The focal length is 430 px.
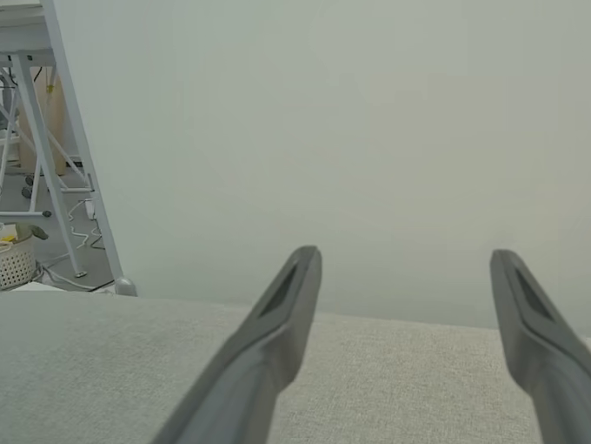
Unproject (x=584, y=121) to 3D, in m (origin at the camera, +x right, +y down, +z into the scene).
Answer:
(0.363, -0.129, 0.478)

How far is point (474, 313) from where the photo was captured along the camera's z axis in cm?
63.6

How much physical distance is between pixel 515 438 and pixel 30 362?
17.84 inches

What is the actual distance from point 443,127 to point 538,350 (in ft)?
1.761

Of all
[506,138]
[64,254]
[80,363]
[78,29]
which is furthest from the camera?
[64,254]

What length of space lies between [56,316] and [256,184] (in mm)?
322

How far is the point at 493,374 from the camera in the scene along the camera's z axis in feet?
1.163

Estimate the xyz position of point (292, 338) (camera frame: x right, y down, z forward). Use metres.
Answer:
(0.000, 0.023, 0.086)

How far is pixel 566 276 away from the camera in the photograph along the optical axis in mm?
553

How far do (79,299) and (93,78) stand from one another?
1.297 ft

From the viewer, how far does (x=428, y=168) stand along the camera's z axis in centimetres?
59.1

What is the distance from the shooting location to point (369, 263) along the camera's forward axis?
2.257 ft

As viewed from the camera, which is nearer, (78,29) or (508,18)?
(508,18)

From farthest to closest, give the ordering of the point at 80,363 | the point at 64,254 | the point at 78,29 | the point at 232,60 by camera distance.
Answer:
the point at 64,254 > the point at 78,29 > the point at 232,60 > the point at 80,363

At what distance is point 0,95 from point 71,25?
2.267 m

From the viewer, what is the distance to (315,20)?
59.1 centimetres

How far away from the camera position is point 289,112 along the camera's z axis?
659 millimetres

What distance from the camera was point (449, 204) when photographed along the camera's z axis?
0.594 metres

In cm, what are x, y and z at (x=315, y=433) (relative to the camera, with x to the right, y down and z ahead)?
(1.5, 15.6, 32.0)

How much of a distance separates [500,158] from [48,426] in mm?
553

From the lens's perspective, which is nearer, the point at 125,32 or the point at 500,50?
the point at 500,50

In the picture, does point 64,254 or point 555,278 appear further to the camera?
point 64,254

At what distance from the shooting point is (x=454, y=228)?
23.76 inches
